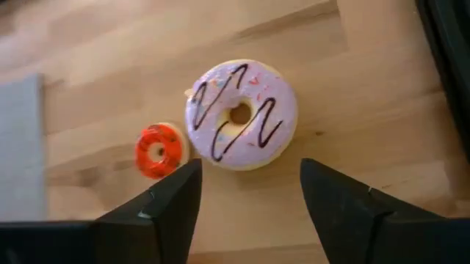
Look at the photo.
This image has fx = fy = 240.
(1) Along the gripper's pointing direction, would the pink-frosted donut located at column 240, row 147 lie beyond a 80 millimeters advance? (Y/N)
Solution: N
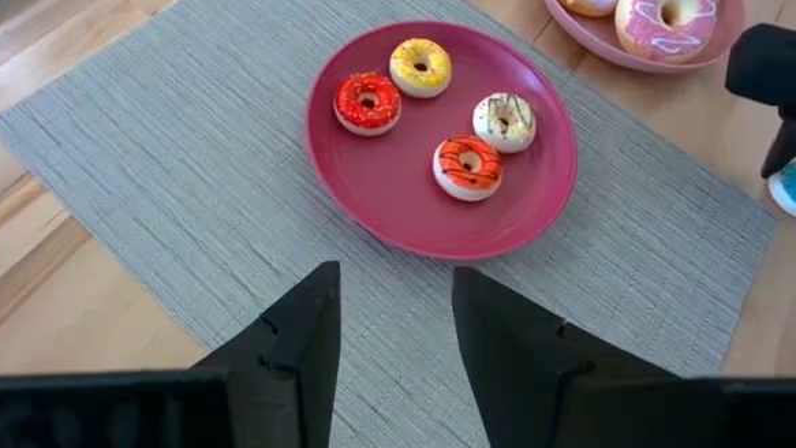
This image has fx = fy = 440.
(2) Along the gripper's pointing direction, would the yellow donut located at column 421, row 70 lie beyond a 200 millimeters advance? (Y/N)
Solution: Y
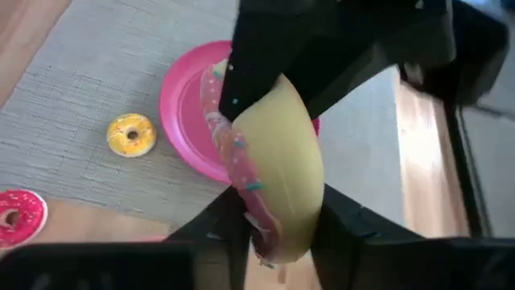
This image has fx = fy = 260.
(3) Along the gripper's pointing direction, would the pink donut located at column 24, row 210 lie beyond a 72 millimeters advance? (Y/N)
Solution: Y
